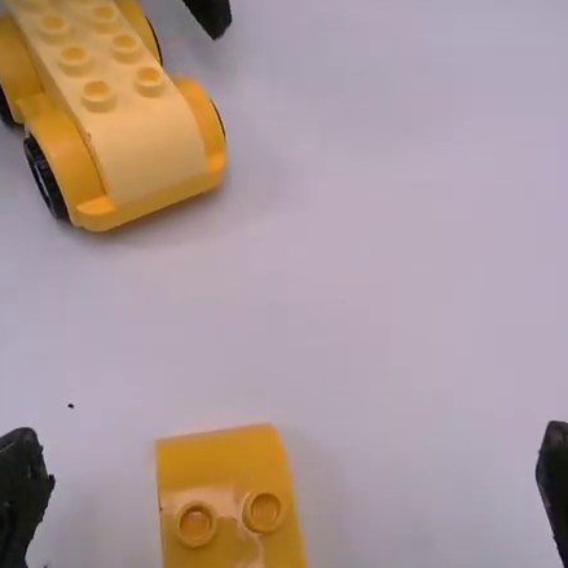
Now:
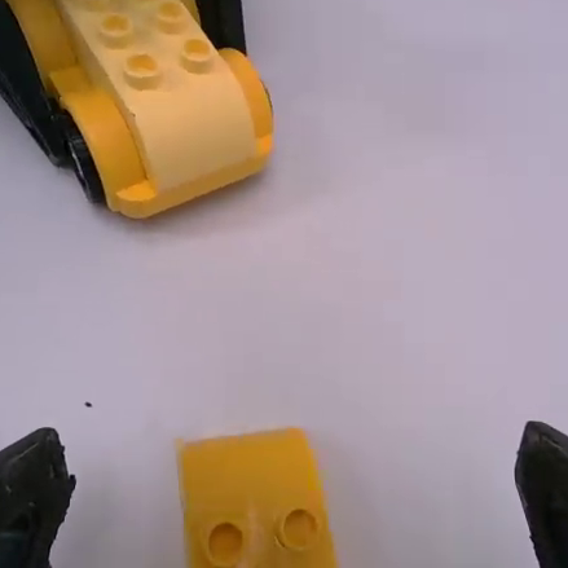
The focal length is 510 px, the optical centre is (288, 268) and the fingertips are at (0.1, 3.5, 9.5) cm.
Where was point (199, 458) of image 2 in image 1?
[173, 452]
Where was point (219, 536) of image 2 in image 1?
[189, 518]
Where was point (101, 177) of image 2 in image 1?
[63, 194]
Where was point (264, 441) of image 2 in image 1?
[234, 434]
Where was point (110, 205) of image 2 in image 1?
[73, 220]
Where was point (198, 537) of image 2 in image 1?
[171, 523]
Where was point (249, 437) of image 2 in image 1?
[221, 432]
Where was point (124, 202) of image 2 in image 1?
[85, 216]
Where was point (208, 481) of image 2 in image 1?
[180, 471]
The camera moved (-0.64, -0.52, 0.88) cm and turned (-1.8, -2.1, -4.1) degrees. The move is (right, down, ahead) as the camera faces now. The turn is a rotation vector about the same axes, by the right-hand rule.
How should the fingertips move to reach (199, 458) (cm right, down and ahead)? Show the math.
In image 1: (173, 452)
Lens distortion: small
Corrected for the turn = (173, 452) rotated by (1.8, 2.1, 4.1) degrees = (182, 425)
Parallax in y = 425 − 458 = -33 px
Pixels from centre = 425 − 268 = 157 px
Depth = (focal length × move down − pixels from centre × move ahead) / parallax = (510 × (-0.52) − 157 × 0.88) / (-33) = (-265.2 − 138.16) / (-33) = -403.36 / (-33) = 12.2 cm
Right of the camera = (x − centre x) × depth / focal length = (199 − 288) × 12.2 / 510 = -2.1 cm
Down from the camera = (y − centre y) × depth / focal length = (458 − 268) × 12.2 / 510 = 4.5 cm
Offset = (right, down, depth) − fingertips = (-2.1, 4.5, 12.2) − (0.1, 3.5, 9.5) = (-2.2, 1.0, 2.7) cm
Between the fingers? no
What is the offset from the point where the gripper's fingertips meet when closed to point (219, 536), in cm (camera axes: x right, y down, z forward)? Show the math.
In image 1: (189, 518)
Lens distortion: small
Corrected for the turn = (189, 518) rotated by (1.8, 2.1, 4.1) degrees = (193, 490)
Parallax in y = 490 − 536 = -46 px
Pixels from centre = 490 − 268 = 222 px
Depth = (focal length × move down − pixels from centre × move ahead) / parallax = (510 × (-0.52) − 222 × 0.88) / (-46) = (-265.2 − 195.36) / (-46) = -460.56 / (-46) = 10.0 cm
Right of the camera = (x − centre x) × depth / focal length = (219 − 288) × 10.0 / 510 = -1.4 cm
Down from the camera = (y − centre y) × depth / focal length = (536 − 268) × 10.0 / 510 = 5.3 cm
Offset = (right, down, depth) − fingertips = (-1.4, 5.3, 10.0) − (0.1, 3.5, 9.5) = (-1.5, 1.8, 0.5) cm
Between the fingers? no
